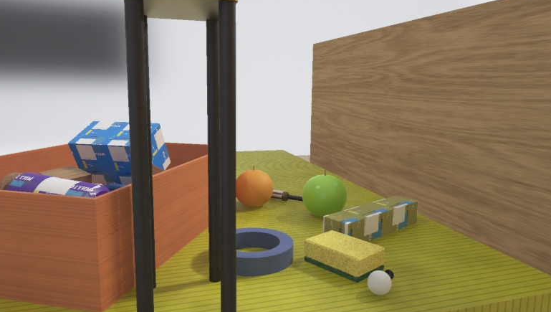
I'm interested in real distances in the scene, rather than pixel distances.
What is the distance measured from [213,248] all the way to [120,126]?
295mm

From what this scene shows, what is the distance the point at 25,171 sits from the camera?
698mm

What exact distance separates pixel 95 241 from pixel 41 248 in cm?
6.6

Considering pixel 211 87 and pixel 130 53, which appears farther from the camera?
pixel 211 87

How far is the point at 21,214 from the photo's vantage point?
439mm

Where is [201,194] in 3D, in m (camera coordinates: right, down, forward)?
(-0.116, 0.060, 0.663)

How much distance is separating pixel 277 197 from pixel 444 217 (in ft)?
1.179

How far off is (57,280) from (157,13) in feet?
0.964

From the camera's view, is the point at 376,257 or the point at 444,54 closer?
the point at 376,257

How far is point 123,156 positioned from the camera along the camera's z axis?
63.6cm

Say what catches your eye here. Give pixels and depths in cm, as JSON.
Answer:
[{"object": "box", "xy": [373, 218], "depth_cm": 64.1}, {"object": "sponge", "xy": [344, 255], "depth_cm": 51.3}]

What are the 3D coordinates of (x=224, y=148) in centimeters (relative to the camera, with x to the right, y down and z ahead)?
(-4.5, -0.6, 37.6)

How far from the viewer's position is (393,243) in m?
0.632

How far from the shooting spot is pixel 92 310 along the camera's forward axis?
43.6 cm

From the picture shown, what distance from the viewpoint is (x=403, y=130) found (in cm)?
101.5

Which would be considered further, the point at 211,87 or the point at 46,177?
the point at 46,177

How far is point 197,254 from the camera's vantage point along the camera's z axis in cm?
58.4

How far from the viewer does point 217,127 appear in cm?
47.4
